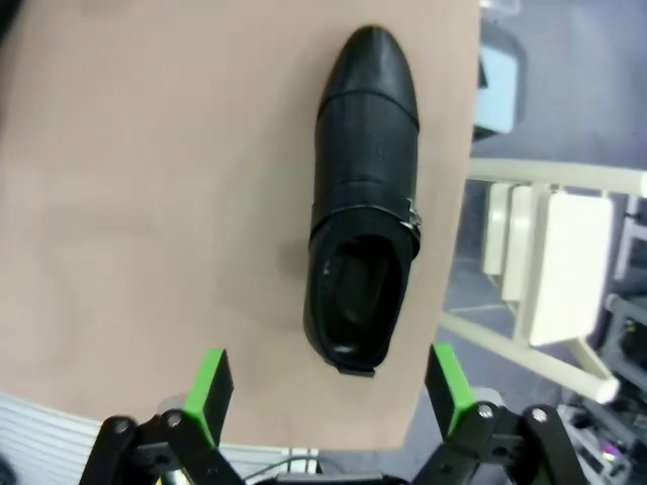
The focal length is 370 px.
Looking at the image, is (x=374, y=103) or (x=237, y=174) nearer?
(x=374, y=103)

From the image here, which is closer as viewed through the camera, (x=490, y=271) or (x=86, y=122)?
(x=86, y=122)

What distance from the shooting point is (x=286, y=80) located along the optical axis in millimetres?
288

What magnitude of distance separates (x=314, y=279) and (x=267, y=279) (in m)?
0.091

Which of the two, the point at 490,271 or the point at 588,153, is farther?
the point at 588,153

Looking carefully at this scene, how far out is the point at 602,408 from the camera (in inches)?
56.96

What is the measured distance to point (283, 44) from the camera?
11.01 inches

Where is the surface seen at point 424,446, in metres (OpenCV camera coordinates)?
(0.461, 0.903, 1.482)

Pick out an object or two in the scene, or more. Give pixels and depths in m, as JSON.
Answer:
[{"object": "shoe", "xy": [363, 193], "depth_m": 0.232}]

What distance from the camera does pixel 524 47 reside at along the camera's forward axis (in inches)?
46.28

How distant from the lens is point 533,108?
1.238 meters

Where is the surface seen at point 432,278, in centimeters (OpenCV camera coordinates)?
(10.5, 2.7, 34.7)

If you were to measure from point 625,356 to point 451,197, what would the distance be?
1.877 meters

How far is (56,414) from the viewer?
0.475 metres

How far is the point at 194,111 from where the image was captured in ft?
0.934

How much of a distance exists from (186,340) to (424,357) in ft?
0.798

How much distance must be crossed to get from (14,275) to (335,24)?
0.411 meters

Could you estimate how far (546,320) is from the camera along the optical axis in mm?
631
